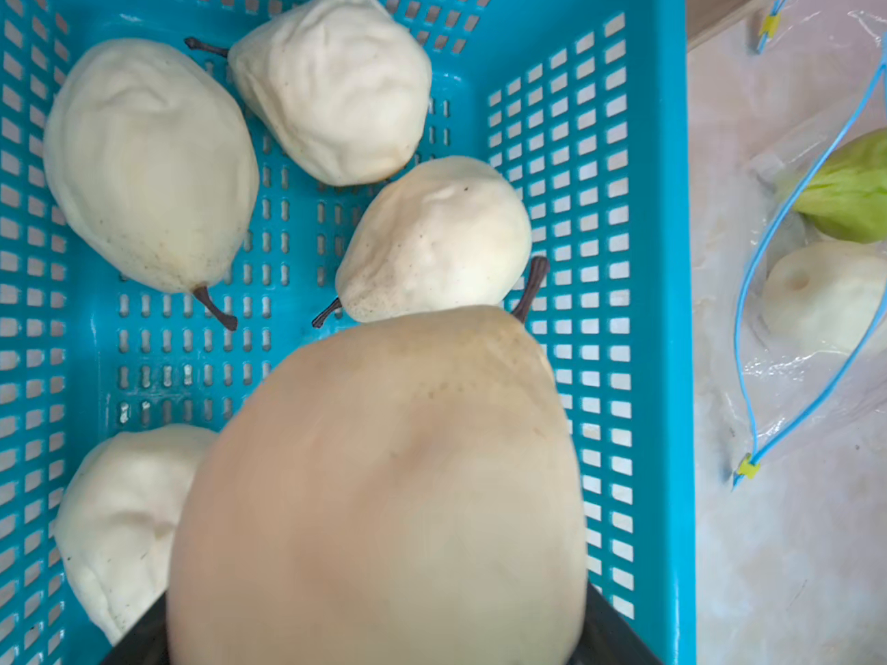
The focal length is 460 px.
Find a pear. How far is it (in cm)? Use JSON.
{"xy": [377, 593], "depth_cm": 6.1}
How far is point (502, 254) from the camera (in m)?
0.189
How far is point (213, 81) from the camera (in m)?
0.172
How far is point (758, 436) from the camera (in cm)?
33.4
